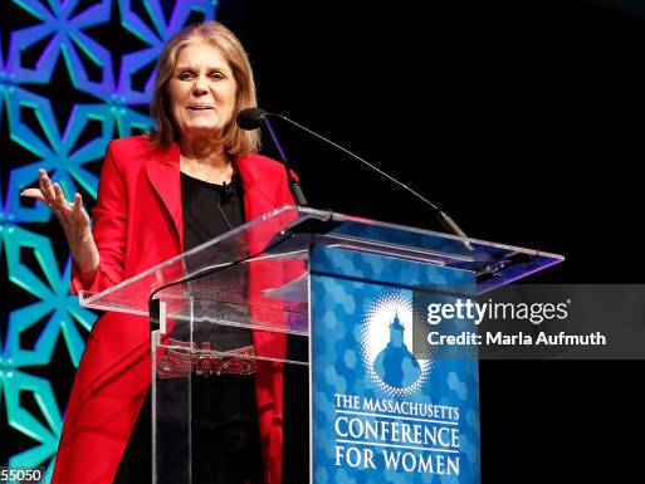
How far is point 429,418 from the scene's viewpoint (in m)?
4.39

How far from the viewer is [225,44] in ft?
19.6

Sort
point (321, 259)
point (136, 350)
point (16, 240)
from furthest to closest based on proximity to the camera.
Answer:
point (16, 240), point (136, 350), point (321, 259)

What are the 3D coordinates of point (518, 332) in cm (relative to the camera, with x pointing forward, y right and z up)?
(962, 72, -33)

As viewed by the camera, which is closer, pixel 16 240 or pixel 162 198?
pixel 162 198

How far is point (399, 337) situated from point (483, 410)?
5355 millimetres

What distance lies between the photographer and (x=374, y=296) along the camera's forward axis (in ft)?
14.2

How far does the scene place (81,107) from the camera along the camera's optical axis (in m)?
8.91

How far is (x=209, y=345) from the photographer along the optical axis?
463 centimetres

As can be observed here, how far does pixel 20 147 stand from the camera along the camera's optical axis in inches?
341

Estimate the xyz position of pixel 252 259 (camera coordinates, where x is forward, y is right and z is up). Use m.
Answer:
(4.53, -0.12, -0.03)

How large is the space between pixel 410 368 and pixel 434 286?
206 mm

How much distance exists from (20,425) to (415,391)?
13.6 ft

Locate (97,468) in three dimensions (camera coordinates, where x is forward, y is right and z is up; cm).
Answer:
(500, -43, -43)

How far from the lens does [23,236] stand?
8551mm

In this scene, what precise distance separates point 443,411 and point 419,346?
0.12 meters

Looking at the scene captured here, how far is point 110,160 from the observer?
5.67 metres

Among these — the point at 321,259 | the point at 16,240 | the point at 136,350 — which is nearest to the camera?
the point at 321,259

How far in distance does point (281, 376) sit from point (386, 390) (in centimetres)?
59

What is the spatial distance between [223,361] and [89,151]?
4.25 metres

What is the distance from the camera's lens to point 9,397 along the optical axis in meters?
8.33

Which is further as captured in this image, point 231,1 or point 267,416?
point 231,1

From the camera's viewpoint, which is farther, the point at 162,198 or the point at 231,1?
the point at 231,1
